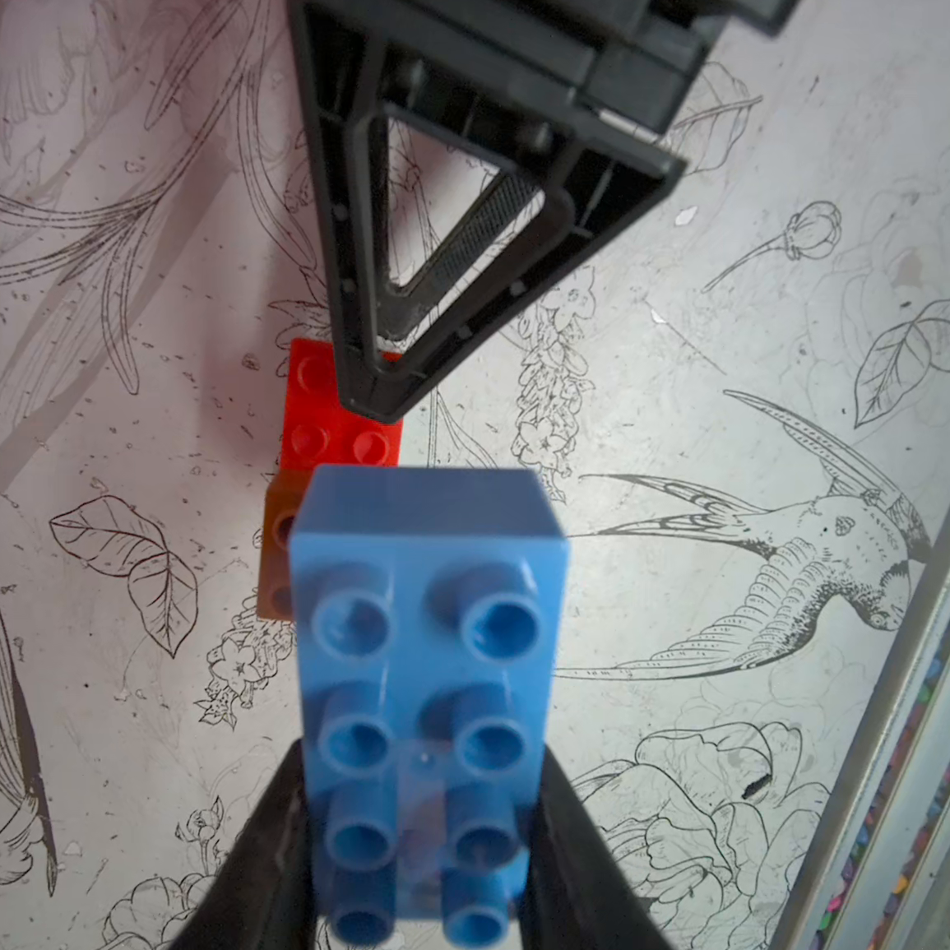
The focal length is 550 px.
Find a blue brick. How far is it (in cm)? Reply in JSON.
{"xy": [428, 623], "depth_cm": 6.4}
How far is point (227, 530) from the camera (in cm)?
21.0
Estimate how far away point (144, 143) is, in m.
0.182
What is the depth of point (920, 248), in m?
0.208
